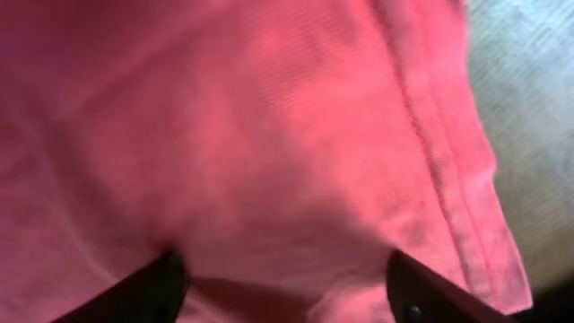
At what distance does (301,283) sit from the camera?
4.03 inches

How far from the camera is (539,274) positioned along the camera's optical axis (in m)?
0.102

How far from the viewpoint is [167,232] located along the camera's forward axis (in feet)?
0.288

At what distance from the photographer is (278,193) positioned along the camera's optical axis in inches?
3.16

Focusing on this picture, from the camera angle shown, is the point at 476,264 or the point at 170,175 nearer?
the point at 170,175

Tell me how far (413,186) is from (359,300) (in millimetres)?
54

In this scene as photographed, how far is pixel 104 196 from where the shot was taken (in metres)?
0.080

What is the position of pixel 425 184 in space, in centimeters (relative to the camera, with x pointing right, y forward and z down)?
(3.9, 7.9, 0.6)

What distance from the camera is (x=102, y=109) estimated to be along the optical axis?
0.216ft

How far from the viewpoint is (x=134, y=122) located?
0.068m

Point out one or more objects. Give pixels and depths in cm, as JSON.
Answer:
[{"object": "shirt", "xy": [270, 135], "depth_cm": 7.0}, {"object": "stitched hem", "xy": [448, 180], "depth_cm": 7.9}]

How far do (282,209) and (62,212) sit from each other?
0.063m

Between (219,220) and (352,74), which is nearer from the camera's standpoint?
(352,74)

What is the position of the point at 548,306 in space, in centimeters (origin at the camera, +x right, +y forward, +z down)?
(10.3, 11.3, 5.7)

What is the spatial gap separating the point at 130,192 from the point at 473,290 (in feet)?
0.393

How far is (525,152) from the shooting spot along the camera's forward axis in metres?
0.075

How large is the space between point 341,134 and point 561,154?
0.193ft

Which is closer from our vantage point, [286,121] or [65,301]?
[286,121]
